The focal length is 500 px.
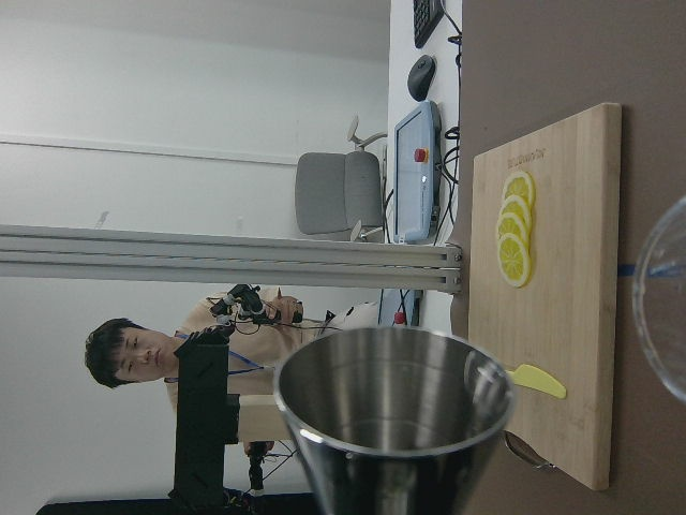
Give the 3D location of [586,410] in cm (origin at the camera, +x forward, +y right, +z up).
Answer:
(43.0, 21.0, -13.0)

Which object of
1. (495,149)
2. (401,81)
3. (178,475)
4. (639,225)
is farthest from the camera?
(401,81)

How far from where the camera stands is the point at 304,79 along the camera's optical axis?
2680 mm

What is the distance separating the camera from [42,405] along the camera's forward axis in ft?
7.619

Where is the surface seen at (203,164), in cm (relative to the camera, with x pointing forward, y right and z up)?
(253.7, -71.4, 48.6)

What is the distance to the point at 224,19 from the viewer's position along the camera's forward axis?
2.605 m

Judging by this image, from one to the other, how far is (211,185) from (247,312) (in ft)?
4.537

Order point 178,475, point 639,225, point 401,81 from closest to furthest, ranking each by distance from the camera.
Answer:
point 639,225 → point 178,475 → point 401,81

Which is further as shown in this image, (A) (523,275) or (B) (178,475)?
(B) (178,475)

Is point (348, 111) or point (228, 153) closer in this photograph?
point (228, 153)

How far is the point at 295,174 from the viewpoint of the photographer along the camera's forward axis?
2.641m

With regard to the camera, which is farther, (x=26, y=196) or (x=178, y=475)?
(x=26, y=196)

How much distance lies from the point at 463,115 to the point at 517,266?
0.945 ft

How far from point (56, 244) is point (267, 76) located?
2.256m

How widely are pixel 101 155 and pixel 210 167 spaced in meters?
0.521

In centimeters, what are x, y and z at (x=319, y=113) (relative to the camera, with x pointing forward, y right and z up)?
(268.9, -12.7, 79.3)

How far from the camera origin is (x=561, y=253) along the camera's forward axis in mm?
472

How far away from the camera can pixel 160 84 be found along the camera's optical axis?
8.260 ft

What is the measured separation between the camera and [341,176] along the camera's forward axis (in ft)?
8.334

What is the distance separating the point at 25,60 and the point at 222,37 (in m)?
0.950

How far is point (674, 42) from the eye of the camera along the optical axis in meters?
0.373

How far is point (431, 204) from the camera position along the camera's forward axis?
1038 mm

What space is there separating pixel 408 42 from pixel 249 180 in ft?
4.831
